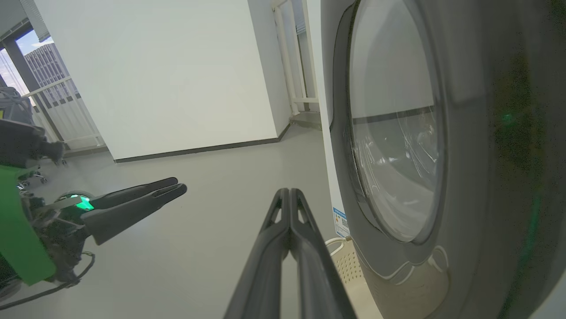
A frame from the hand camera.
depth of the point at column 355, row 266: 54.7 cm.
